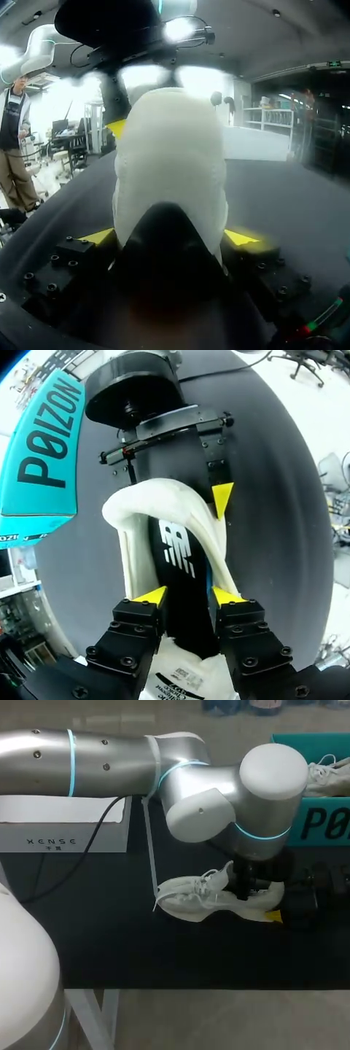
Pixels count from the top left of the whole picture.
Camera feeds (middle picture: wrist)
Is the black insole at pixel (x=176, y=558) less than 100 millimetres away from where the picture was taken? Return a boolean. False
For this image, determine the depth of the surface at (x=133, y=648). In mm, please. 52 millimetres
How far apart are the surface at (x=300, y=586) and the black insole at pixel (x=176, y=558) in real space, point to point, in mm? 169 millimetres
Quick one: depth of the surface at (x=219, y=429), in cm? 11.1 centimetres
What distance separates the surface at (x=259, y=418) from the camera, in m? 0.153 metres
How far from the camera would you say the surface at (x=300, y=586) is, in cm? 14.0 centimetres
